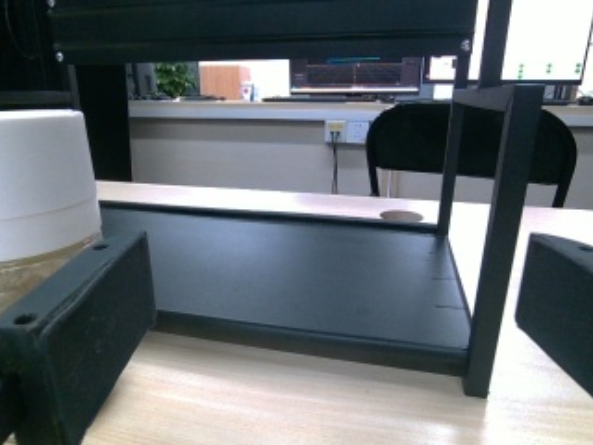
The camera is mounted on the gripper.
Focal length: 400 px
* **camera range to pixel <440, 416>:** 6.6 in.
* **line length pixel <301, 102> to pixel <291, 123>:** 3.5 in.
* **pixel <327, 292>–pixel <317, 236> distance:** 4.1 in.
